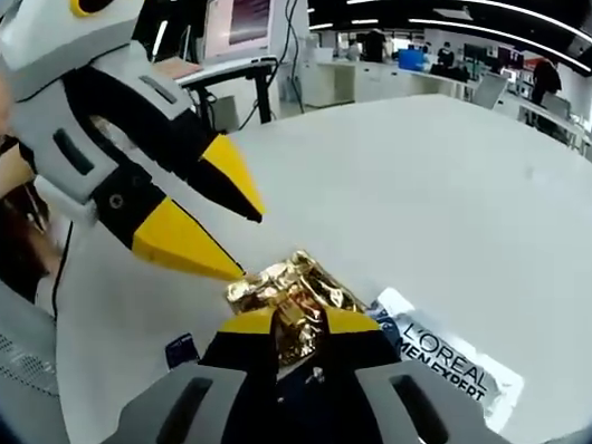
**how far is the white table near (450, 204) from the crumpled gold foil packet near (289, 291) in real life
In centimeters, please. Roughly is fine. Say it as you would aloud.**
Seventeen centimetres

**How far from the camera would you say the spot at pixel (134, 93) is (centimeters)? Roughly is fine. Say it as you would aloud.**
Eight centimetres

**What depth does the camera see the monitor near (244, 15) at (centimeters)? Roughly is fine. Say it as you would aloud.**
Forty centimetres

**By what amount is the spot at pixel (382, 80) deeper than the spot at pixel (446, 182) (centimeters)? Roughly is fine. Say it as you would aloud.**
One hundred eighty-eight centimetres

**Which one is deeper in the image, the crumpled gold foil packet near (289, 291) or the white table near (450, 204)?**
The white table

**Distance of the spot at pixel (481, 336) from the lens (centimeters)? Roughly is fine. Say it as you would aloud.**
Ten centimetres

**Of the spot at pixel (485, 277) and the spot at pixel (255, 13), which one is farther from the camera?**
The spot at pixel (255, 13)

